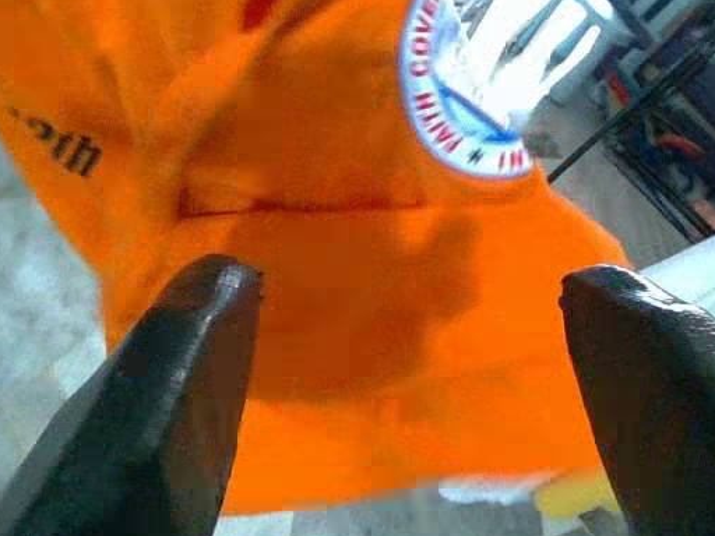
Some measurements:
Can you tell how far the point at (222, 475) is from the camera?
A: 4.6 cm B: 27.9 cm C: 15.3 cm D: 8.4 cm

D

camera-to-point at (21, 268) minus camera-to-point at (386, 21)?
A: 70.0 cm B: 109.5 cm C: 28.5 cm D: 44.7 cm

A

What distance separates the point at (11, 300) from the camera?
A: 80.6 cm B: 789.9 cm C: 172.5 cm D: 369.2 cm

A

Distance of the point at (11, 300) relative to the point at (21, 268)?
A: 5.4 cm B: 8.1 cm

A

